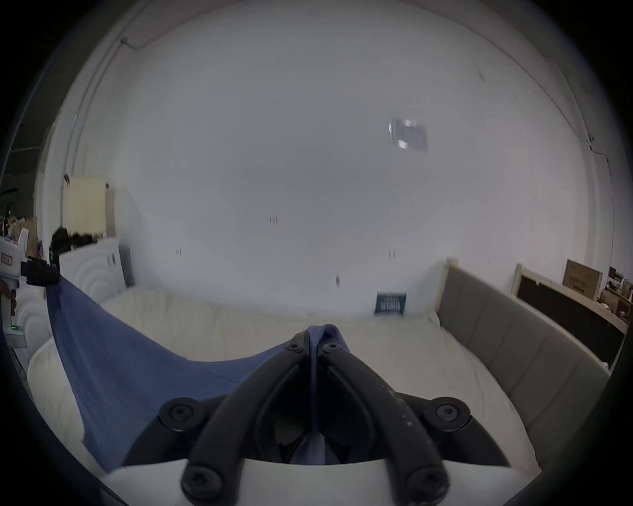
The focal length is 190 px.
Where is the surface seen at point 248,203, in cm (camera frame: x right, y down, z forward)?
(-35.4, -26.1, 90.8)

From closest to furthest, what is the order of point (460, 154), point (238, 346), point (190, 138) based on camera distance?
point (238, 346)
point (460, 154)
point (190, 138)

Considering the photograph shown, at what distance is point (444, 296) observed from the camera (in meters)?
0.818

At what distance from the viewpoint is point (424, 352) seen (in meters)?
0.614

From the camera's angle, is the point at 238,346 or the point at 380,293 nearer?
the point at 238,346

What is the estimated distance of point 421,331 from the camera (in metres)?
0.766

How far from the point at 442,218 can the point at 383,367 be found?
81.1 cm

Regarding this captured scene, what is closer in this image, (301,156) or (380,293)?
(301,156)

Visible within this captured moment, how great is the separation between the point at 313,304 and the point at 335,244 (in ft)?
1.141

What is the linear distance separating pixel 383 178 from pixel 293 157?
0.458 meters

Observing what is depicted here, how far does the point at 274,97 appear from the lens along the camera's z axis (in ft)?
2.517

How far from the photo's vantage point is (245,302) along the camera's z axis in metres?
1.027

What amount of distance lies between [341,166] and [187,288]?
3.914 feet

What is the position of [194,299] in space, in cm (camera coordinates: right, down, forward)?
(-78.5, 29.7, 101.5)

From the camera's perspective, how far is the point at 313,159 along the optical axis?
846 millimetres

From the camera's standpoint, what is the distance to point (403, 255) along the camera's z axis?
0.924m

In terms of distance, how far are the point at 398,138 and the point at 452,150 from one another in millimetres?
350

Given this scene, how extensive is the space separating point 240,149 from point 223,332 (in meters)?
0.912

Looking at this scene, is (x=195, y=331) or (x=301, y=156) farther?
(x=301, y=156)

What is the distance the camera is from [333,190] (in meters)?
0.875

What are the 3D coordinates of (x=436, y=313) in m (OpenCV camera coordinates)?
(0.654, 0.330, 0.859)

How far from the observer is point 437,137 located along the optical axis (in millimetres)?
768

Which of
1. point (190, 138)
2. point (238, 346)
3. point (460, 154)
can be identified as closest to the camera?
point (238, 346)
